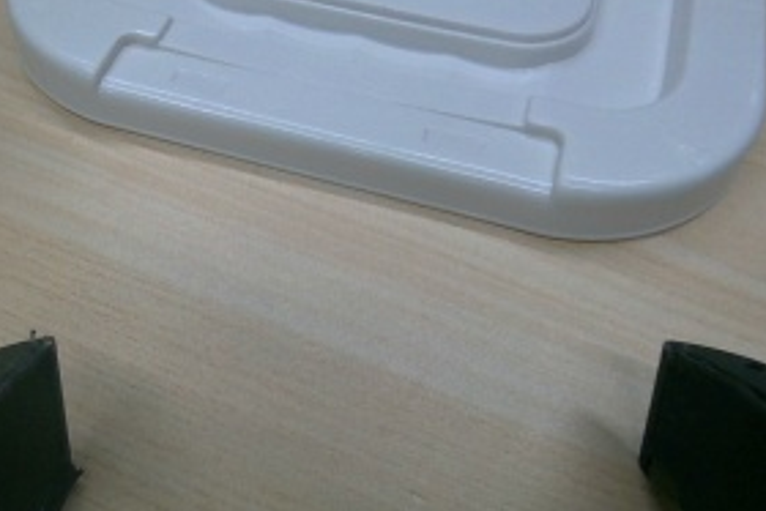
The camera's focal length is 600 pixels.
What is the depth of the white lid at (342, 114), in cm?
12.2
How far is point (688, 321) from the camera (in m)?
0.108
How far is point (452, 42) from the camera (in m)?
0.129
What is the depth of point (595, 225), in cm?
11.2
